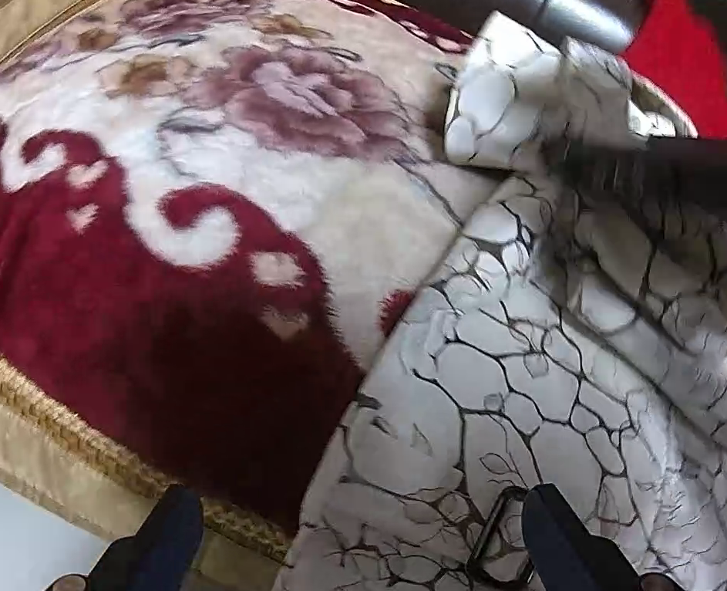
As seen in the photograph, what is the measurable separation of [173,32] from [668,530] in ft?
1.25

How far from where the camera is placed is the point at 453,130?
0.710 ft

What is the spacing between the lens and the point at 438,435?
14.7 cm

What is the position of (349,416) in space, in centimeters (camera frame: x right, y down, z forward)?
(-0.4, 3.8, 14.6)

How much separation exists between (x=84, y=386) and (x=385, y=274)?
12.7 centimetres

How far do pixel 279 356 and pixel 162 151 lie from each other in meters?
0.11

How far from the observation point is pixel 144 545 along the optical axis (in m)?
0.07

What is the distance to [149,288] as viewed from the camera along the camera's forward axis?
0.17 metres

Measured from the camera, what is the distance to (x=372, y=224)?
0.20m

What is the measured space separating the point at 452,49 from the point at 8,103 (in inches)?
12.29

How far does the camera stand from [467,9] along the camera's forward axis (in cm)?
44.5

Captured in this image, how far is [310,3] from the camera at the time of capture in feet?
1.07

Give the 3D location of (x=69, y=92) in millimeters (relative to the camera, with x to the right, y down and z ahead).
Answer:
(-161, -120, 212)

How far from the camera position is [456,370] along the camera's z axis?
0.16 meters

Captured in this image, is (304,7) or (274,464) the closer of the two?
(274,464)

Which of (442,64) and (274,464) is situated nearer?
(274,464)

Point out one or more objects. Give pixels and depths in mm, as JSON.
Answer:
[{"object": "floral maroon blanket", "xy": [115, 265], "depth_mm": 172}]

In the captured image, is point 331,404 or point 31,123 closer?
point 331,404
